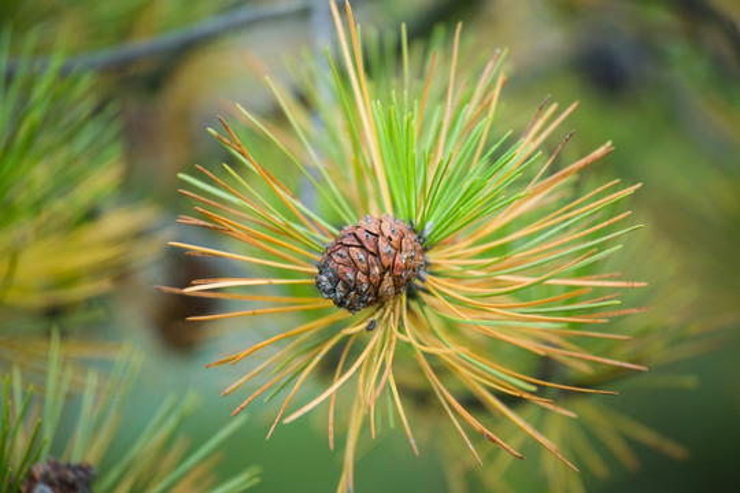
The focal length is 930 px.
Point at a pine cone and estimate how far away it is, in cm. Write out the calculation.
Location: (370, 263)
Opposite edges: (321, 293), (415, 234)
Size in pixels = √((415 - 321)² + (293 - 234)²) = 111 px
True size ≈ 4.5 cm
Depth = focal length · true size / size in pixels = 930 · 4.5 / 111 = 37.7 cm
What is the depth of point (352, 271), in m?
0.372
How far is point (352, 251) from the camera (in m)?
0.373
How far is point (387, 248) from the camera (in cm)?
37.5
